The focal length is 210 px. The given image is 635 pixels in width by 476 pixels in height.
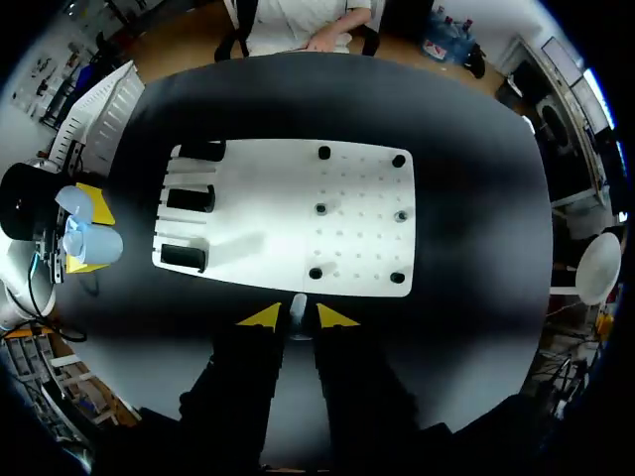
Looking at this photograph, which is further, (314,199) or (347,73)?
(347,73)

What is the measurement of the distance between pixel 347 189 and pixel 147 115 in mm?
366

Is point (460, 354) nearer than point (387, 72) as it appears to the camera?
Yes

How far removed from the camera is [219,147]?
20.0cm

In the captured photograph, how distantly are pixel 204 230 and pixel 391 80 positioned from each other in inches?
12.57

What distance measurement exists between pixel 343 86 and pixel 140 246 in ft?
1.14

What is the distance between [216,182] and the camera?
0.21 m

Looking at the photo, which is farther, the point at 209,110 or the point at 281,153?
the point at 209,110

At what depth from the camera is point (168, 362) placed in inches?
7.85

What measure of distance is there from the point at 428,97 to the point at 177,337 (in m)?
0.47

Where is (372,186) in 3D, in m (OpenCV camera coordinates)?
(0.068, -0.046, 0.205)

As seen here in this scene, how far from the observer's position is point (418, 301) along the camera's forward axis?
0.639 feet

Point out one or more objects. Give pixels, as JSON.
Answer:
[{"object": "small white earbud", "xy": [299, 306]}]

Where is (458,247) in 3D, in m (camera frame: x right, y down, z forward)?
(0.179, 0.019, 0.198)

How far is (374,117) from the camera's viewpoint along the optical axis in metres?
0.22

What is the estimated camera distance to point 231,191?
0.21 meters

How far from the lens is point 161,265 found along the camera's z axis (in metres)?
0.21

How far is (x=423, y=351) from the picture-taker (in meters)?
0.19
